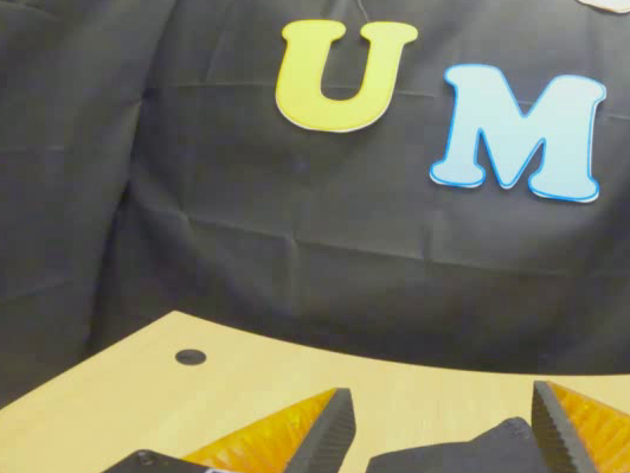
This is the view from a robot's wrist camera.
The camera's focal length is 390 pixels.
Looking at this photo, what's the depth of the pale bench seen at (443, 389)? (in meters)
Approximately 0.61 meters.
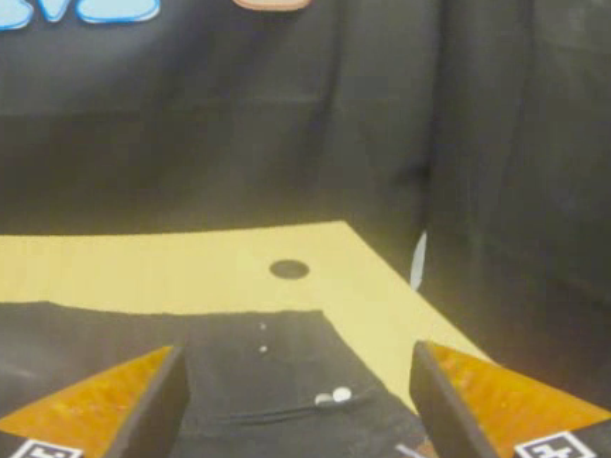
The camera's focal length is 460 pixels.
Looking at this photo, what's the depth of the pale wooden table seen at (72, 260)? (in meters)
Approximately 0.57 meters.
